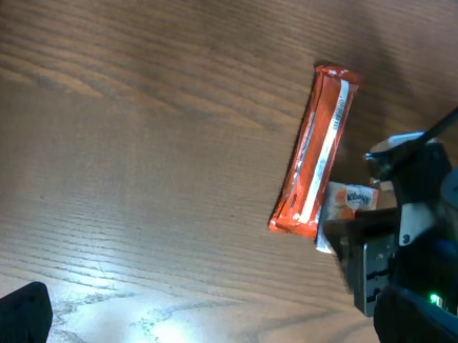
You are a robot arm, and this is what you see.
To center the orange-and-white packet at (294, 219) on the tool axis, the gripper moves 8.6 cm right and 11.6 cm down.
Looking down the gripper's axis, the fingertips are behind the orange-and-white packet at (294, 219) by 22.7 cm.
